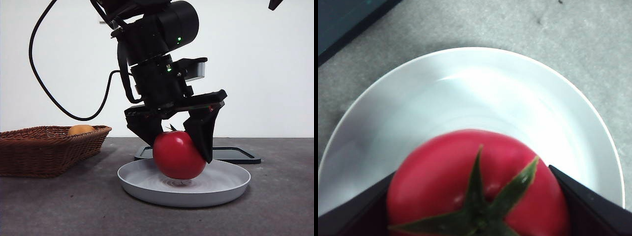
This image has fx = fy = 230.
Could you estimate how far the tomato at (478, 190) is from the camera (meters)? Leave out the unit.
0.077

what is distance between the tomato at (478, 190) and pixel (606, 50)
(Unit: meters) Leave out the unit.
0.157

What's the camera depth reading for pixel (606, 50) (meters)? Leave out the unit.
0.174

Give an estimate of the distance between pixel (469, 137) and pixel (379, 144). (Unit: meters) Leave out the unit.
0.086

